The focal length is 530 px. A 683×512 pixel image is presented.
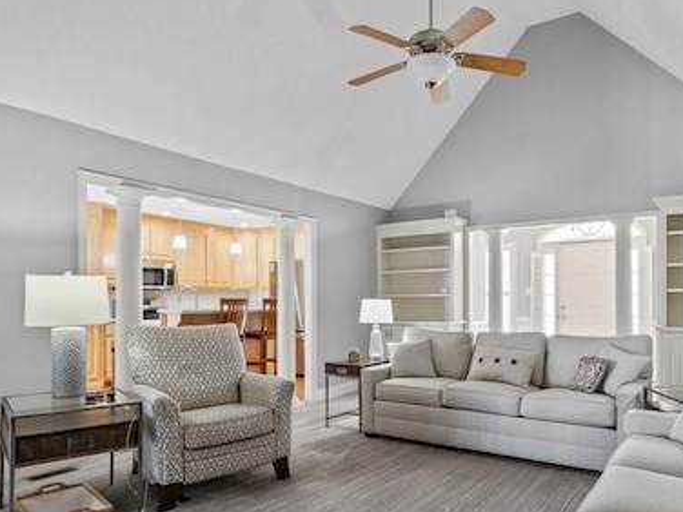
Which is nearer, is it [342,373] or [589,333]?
[342,373]

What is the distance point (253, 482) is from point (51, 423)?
3.93 feet

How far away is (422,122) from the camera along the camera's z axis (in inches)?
238

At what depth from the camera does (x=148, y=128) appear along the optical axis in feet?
14.6

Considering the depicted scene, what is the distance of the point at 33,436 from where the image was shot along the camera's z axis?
276 cm

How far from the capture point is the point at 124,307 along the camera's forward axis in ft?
14.8

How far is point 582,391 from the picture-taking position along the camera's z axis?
3.59 metres

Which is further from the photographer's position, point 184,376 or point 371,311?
point 371,311

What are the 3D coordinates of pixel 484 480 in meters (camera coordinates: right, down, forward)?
(0.92, 1.46, 3.22)

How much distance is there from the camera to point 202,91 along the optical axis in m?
4.35

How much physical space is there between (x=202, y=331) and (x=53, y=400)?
960mm

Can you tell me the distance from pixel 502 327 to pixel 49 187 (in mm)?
4679

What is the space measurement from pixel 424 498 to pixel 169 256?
5.82 metres

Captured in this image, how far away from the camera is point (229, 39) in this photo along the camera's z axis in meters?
4.04

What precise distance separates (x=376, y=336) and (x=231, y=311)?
288 centimetres

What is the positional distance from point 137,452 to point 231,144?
2.83 m

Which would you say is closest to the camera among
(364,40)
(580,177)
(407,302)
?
(364,40)

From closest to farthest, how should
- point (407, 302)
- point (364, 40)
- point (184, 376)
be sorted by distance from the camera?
1. point (184, 376)
2. point (364, 40)
3. point (407, 302)

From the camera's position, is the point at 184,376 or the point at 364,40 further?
the point at 364,40

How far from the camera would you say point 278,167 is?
5.51 m

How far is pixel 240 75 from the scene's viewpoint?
4.36 meters

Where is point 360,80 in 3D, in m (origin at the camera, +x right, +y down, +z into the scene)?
(0.14, -1.06, 3.39)

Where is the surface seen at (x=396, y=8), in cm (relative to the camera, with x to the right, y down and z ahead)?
(48, -200, 451)
